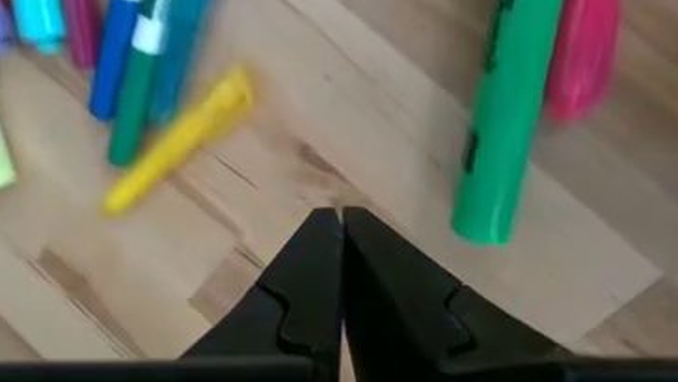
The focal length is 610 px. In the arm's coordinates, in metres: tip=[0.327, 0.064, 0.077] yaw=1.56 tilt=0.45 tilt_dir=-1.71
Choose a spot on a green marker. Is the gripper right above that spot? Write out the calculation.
Green marker: at (513, 71)
Going straight down, the gripper lands at: (443, 113)
Gap right in the image ≈ 0.020 m
Gap up in the image ≈ 0.018 m
Image right, in the arm's axes = (cos(yaw), sin(yaw)) = (cos(1.56), sin(1.56)) = (0.011, 1.000)
Image up, in the arm's axes = (-sin(yaw), cos(yaw)) = (-1.000, 0.011)
Move = gap right × image right + gap up × image up = 0.020 × (0.011, 1.000) + 0.018 × (-1.000, 0.011) = (-0.018, 0.020) m
Target = tip + move = (0.327, 0.064) + (-0.018, 0.020) = (0.309, 0.084) m
Distance to move = √((-0.018)² + 0.020²) = 0.027 m
Lined up (within 0.02 m)? 0.027 ≥ 0.02, so no
